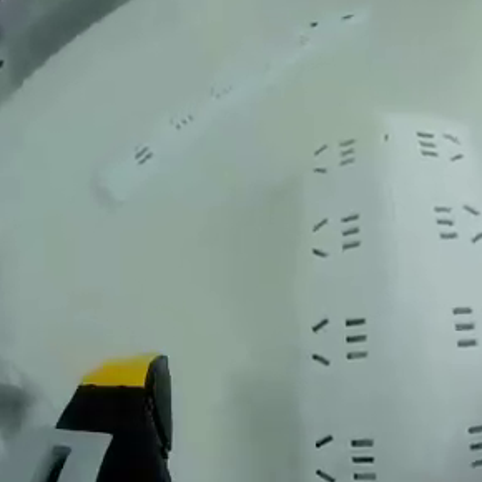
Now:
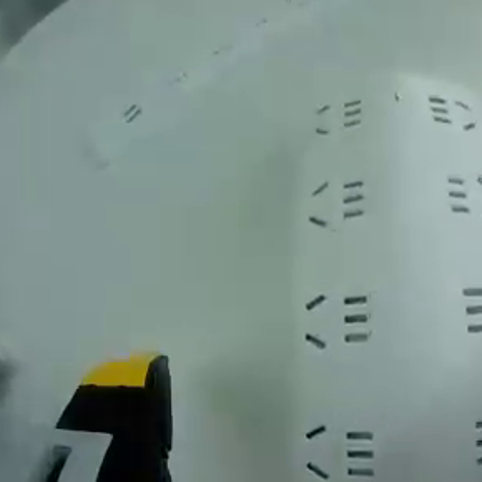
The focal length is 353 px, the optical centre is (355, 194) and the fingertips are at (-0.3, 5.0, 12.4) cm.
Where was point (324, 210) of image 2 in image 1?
[325, 242]
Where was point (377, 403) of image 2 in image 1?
[377, 414]
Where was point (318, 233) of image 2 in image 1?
[319, 263]
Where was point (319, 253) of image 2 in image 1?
[321, 281]
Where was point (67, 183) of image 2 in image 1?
[80, 221]
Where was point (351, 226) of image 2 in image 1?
[349, 256]
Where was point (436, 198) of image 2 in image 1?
[424, 226]
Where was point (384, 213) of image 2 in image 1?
[378, 243]
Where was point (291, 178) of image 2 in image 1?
[293, 215]
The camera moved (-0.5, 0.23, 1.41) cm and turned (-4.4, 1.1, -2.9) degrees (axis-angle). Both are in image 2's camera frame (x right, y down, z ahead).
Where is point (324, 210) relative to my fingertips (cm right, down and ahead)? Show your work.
Match in image 1: (325, 242)
Lens distortion: small
Without the rotation = (325, 242) rotated by (4.4, -1.1, 2.9) degrees = (317, 213)
Disparity in x = 317 − 324 = -7 px, too small to triangulate
Depth by eye ≈ 14.1 cm
Right of the camera = (x − centre x) × depth / focal length = (324 − 355) × 14.1 / 353 = -1.2 cm
Down from the camera = (y − centre y) × depth / focal length = (210 − 194) × 14.1 / 353 = 0.6 cm
Offset = (right, down, depth) − fingertips = (-1.2, 0.6, 14.1) − (-0.3, 5.0, 12.4) = (-0.9, -4.4, 1.7) cm
If I closed now, would that point be between the fingertips? no
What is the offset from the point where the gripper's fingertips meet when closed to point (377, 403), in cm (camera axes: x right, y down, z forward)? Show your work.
Match in image 1: (377, 414)
Lens distortion: too large to triangulate
Depth by eye ≈ 9.5 cm
Right of the camera ≈ 0.7 cm
Down from the camera ≈ 6.5 cm
Offset = (right, down, depth) − fingertips = (0.7, 6.5, 9.5) − (-0.3, 5.0, 12.4) = (1.0, 1.5, -2.9) cm
If I closed now, would that point be between the fingertips? maybe
